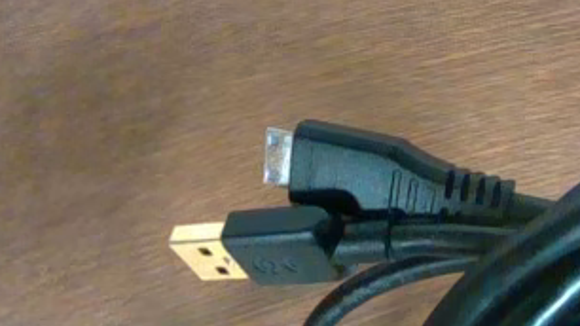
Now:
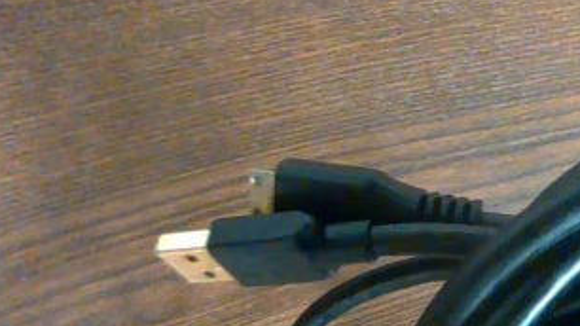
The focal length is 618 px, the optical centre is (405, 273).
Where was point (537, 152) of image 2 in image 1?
out of view
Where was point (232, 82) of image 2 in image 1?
out of view
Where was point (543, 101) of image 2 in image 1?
out of view
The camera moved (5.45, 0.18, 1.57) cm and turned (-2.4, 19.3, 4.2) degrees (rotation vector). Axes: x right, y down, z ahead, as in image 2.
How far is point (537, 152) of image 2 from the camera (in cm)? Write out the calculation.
Match in image 1: out of view, so can't triangulate
Depth by eye ≈ 25.5 cm
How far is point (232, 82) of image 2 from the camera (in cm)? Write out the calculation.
Match in image 1: out of view, so can't triangulate
Depth by eye ≈ 21.5 cm
